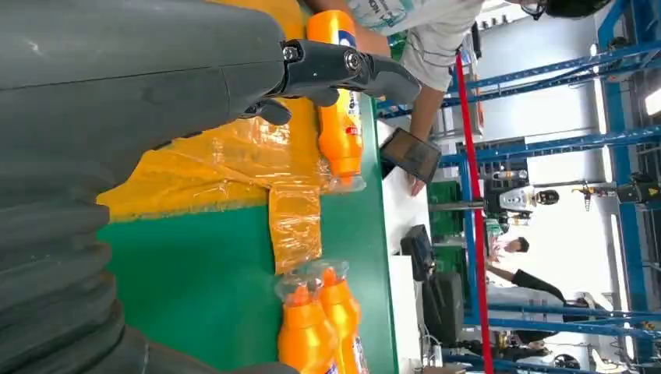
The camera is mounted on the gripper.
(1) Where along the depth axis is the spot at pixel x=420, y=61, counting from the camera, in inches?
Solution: 36.5 in
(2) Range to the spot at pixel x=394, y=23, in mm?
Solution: 806 mm
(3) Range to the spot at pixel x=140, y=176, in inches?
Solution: 11.0 in
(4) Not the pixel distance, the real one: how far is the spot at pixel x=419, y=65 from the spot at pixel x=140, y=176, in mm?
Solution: 837 mm
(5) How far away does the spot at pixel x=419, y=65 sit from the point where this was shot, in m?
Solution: 0.935 m
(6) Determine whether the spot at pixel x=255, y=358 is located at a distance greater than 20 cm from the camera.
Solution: Yes
